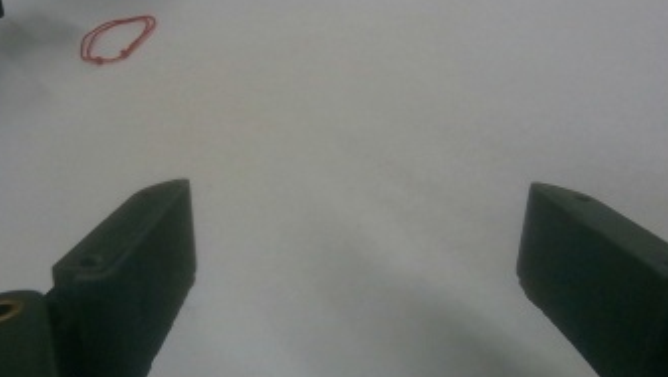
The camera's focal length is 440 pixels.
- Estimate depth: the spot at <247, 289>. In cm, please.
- The range from the camera to the spot at <247, 289> is 17.0 cm.
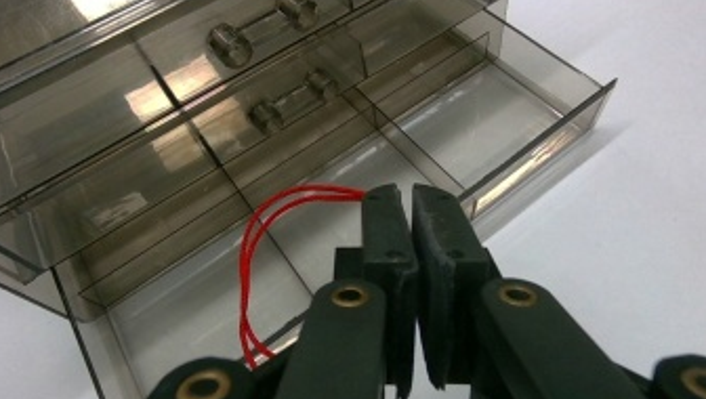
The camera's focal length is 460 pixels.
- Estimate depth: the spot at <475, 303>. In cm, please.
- The range from the camera to the spot at <475, 303> is 7.2 cm.
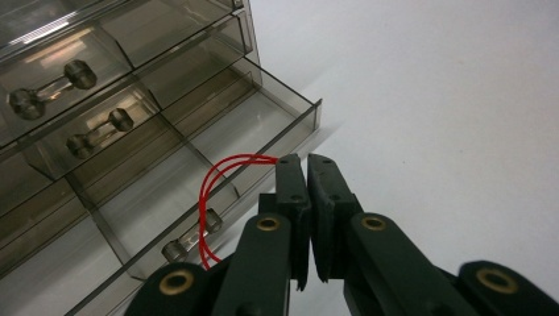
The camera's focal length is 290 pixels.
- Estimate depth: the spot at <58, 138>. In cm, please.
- The range from the camera to the spot at <58, 138> is 14.8 cm.
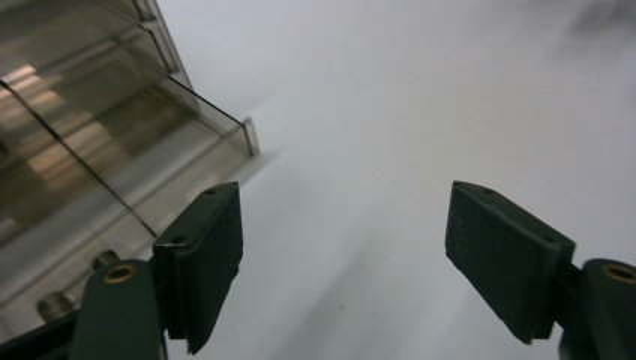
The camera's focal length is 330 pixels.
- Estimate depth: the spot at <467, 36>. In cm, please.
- The range from the camera to the spot at <467, 36> is 29.3 cm.
